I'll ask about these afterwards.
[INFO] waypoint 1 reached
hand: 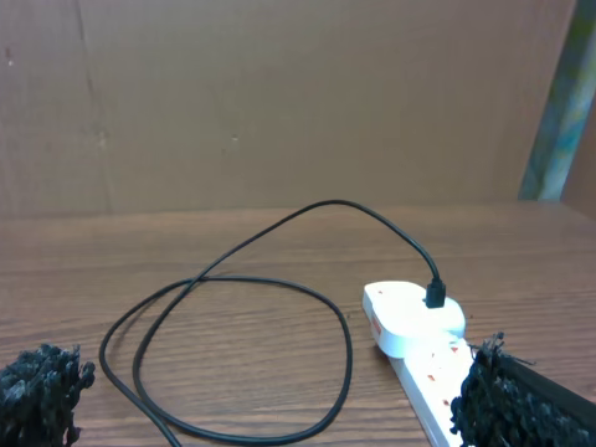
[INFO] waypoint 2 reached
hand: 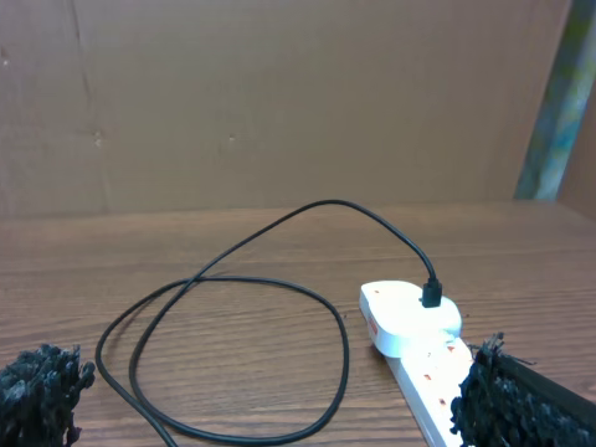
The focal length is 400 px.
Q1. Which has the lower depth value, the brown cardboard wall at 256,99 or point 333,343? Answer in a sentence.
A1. That's point 333,343.

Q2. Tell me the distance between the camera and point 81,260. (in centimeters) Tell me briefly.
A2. 48.3 centimetres from the camera.

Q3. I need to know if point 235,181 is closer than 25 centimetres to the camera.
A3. no

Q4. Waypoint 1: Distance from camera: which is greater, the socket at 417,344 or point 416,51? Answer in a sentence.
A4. Point 416,51 sits farther back.

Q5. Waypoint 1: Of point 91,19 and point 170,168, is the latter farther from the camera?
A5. yes

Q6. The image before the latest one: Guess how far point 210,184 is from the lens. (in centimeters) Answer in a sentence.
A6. That's 61.3 centimetres.

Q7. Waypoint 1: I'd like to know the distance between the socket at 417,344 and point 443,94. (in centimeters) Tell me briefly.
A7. Roughly 42.8 centimetres.

